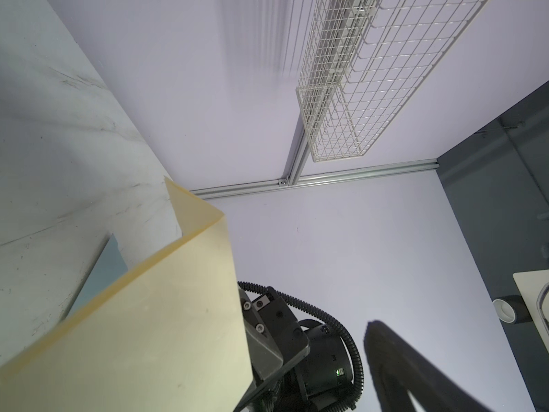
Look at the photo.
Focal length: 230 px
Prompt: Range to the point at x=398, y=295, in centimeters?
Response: 78.0

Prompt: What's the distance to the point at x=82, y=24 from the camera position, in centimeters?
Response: 27.8

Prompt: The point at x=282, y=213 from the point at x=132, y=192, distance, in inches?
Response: 20.1

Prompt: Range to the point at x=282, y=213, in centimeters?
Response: 82.2

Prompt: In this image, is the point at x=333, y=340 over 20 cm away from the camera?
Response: Yes.

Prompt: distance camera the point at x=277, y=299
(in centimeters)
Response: 22.4

